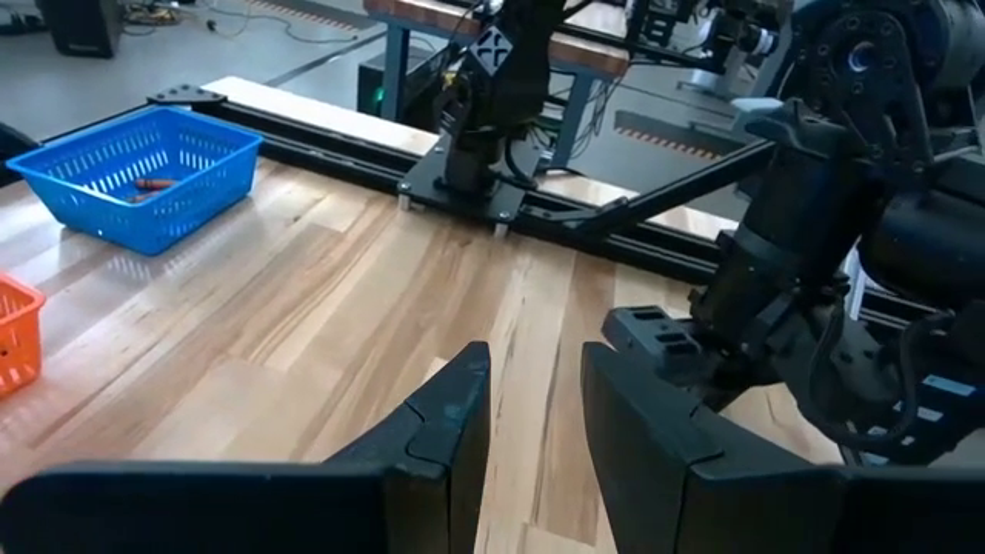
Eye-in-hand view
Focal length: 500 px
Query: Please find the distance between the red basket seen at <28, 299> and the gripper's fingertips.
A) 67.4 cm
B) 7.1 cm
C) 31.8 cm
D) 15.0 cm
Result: C
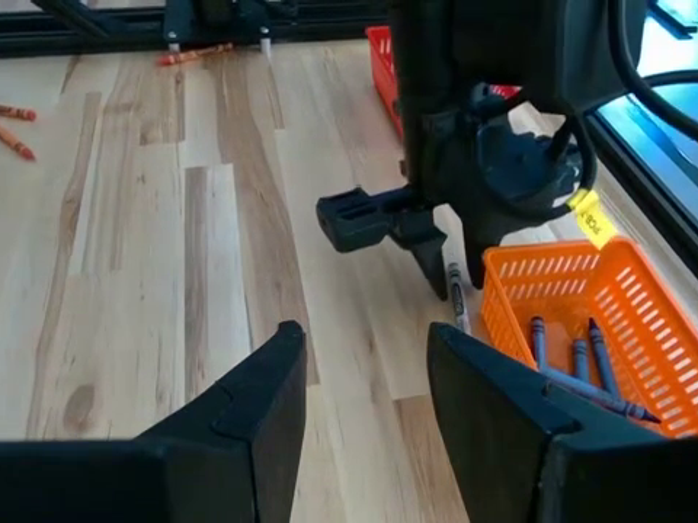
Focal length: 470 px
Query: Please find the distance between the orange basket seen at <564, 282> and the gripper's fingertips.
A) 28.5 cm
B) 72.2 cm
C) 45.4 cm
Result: A
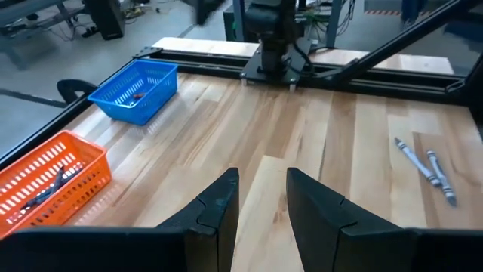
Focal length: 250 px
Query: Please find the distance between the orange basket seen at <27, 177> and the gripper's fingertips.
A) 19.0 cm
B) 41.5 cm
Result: B
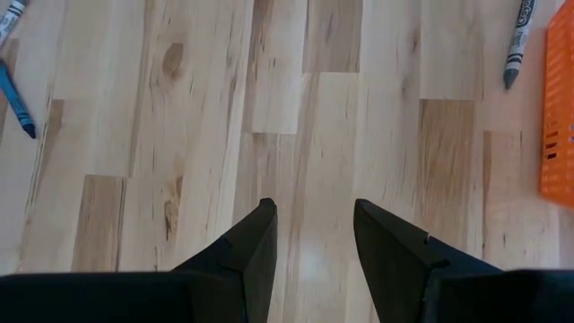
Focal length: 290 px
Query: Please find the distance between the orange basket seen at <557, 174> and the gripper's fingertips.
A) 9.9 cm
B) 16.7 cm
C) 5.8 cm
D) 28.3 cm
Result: B
